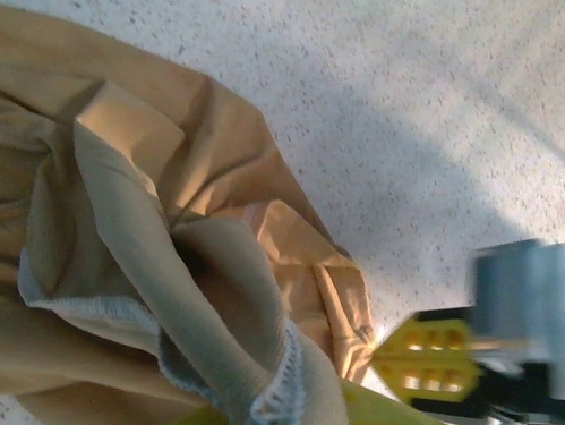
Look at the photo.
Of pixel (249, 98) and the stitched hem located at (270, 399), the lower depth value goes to the stitched hem located at (270, 399).
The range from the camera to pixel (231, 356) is 0.086 metres.
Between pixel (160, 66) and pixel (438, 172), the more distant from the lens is pixel (438, 172).
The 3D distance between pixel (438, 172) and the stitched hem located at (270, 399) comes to 0.363 metres.
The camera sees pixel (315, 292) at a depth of 0.335 metres.
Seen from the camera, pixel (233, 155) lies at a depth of 0.320 metres.
